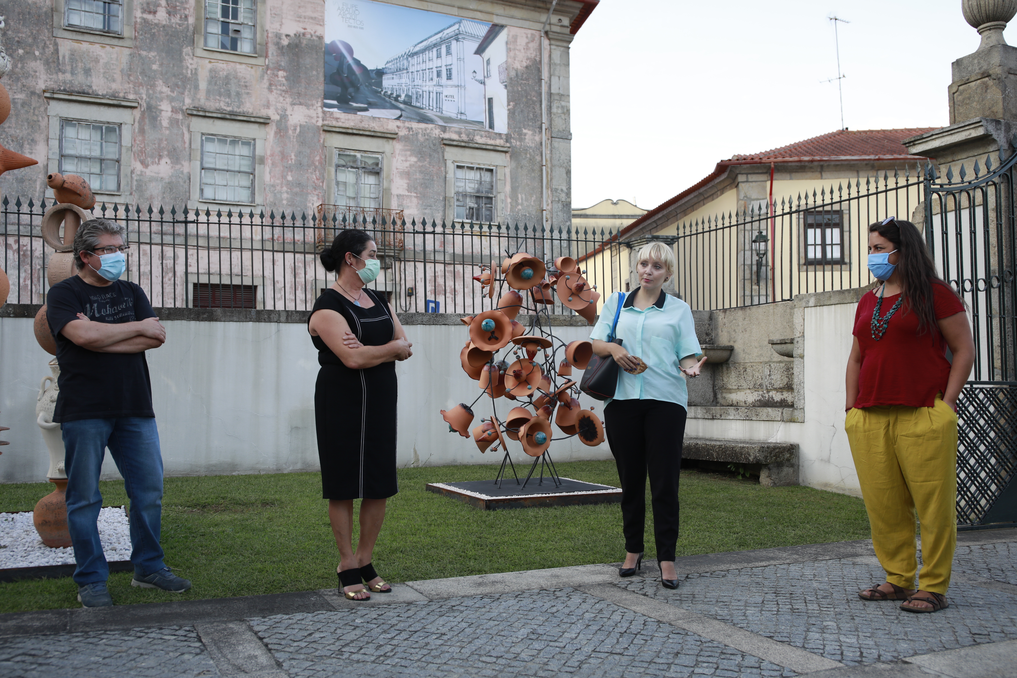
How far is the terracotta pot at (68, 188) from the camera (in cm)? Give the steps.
Edge pixels: (47, 184), (94, 195)
Physical span ≈ 29.1 cm
Apparent span = sqrt((94 - 47)^2 + (195 - 184)^2) = 48 px
Focal length ≈ 790 px
Distance from the camera = focal length * physical span / apparent span = 790 * 29.1 / 48 = 478.9 cm
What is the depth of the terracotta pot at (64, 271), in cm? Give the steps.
Edge pixels: (56, 251), (56, 283)
Physical span ≈ 18.3 cm
Apparent span = 283 - 251 = 32 px
Distance from the camera = focal length * physical span / apparent span = 790 * 18.3 / 32 = 451.8 cm
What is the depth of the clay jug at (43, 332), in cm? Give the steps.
Edge pixels: (41, 305), (54, 355)
Physical span ≈ 30.2 cm
Apparent span = sqrt((54 - 41)^2 + (355 - 305)^2) = 52 px
Distance from the camera = focal length * physical span / apparent span = 790 * 30.2 / 52 = 458.8 cm
